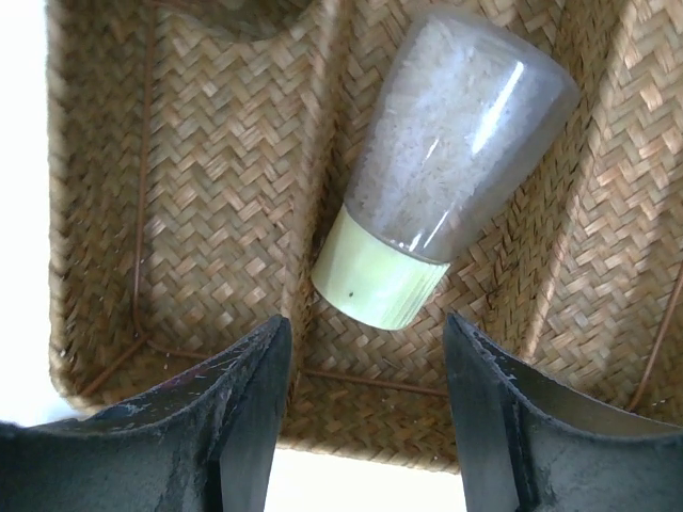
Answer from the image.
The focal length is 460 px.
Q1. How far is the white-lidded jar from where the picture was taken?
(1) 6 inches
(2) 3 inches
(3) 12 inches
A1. 1

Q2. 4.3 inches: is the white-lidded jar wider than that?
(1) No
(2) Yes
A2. 1

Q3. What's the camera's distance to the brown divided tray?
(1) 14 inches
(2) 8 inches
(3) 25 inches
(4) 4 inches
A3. 2

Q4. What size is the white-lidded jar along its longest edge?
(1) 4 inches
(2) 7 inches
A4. 1

